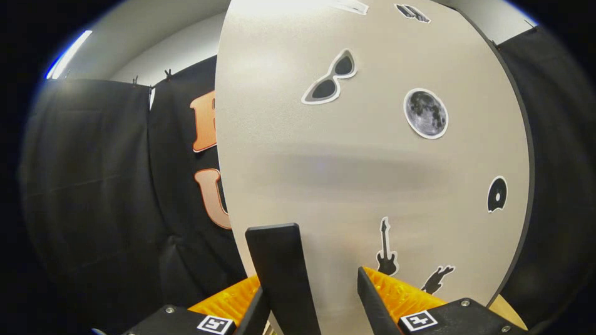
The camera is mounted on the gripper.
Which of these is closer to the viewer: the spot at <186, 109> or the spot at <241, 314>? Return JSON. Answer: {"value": "spot at <241, 314>"}
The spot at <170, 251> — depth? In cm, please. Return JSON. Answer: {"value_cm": 75.7}
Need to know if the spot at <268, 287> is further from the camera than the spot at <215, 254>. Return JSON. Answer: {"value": false}
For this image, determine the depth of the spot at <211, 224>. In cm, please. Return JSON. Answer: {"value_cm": 78.8}
